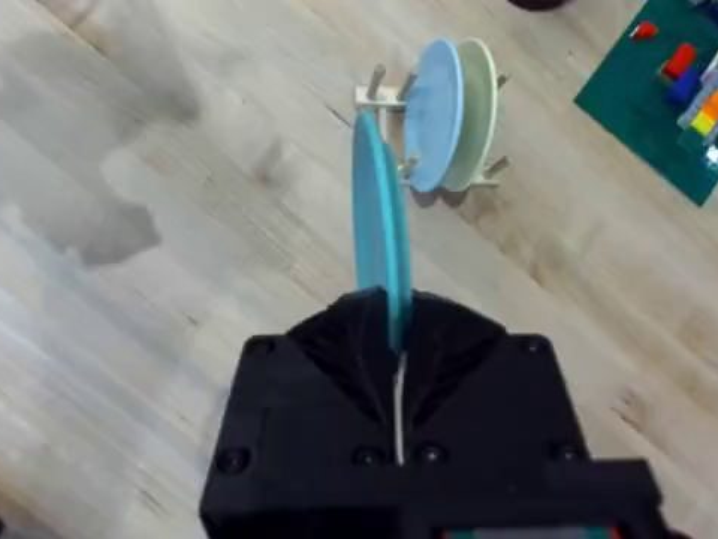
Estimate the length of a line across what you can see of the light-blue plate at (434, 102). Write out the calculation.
Real span ≈ 10.8 cm
Edges: (424, 190), (443, 40)
Apparent span = √((443 − 424)² + (190 − 40)²) = 151 px
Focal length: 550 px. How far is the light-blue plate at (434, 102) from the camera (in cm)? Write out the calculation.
Depth = focal length × real span ÷ apparent span = 550 × 10.8 ÷ 151 = 39.3 cm
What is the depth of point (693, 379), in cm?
50.8
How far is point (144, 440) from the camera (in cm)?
43.1
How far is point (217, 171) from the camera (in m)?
0.457
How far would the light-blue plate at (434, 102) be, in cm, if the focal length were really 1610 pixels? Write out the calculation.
Depth = focal length × real span ÷ apparent span = 1610 × 10.8 ÷ 151 = 115.2 cm
